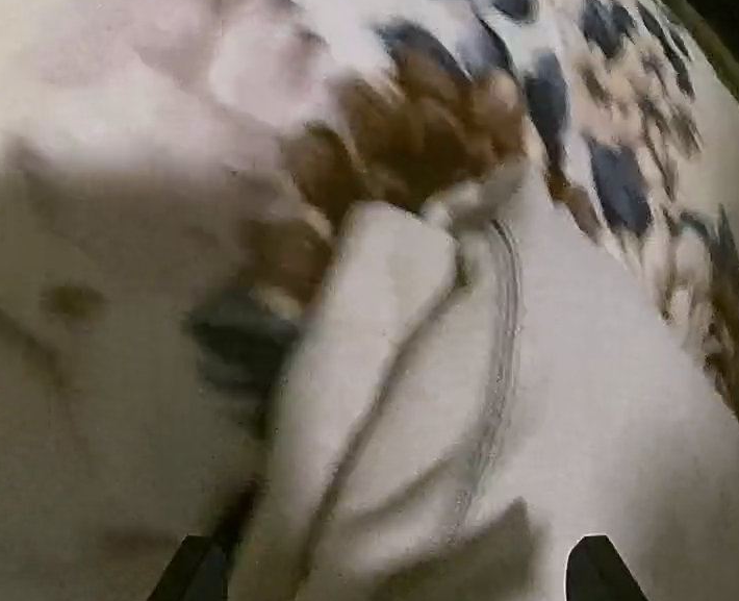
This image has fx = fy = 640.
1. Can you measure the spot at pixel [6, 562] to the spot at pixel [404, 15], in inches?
~7.2 inches
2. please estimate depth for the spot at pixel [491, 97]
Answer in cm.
~20.4 centimeters
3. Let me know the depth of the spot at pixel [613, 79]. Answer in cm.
~25.1 centimeters
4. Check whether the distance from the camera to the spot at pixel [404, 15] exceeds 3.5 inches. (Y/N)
Y
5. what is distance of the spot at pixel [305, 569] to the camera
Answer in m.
~0.125 meters
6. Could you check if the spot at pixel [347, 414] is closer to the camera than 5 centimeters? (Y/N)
N
